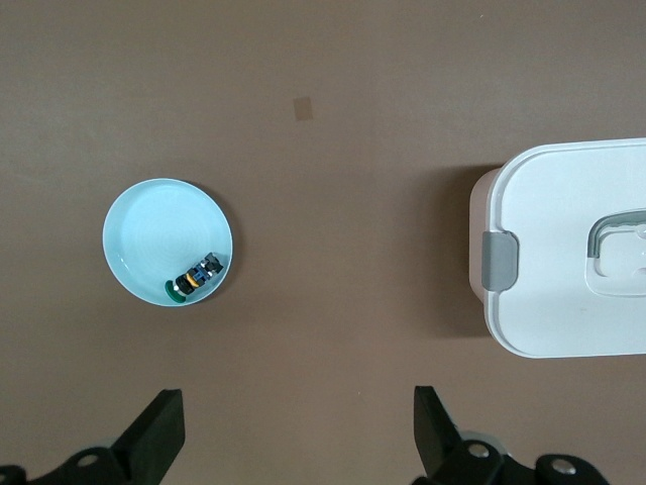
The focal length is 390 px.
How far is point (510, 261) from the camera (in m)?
0.42
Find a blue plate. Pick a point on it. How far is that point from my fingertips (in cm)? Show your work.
Where the fingertips would meet: at (301, 394), depth ≈ 16.4 cm
Blue plate: at (165, 224), depth ≈ 56.7 cm
Forward = object depth - fingertip depth = 56.7 - 16.4 = 40.3 cm
Right of the fingertips ≈ -22.4 cm
Down from the fingertips ≈ -9.4 cm
Total distance = √(forward² + right² + down²) = √(40.3² + (-22.4)² + (-9.4)²) = 47.1 cm
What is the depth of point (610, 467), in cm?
63.2
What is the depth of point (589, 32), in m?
0.52
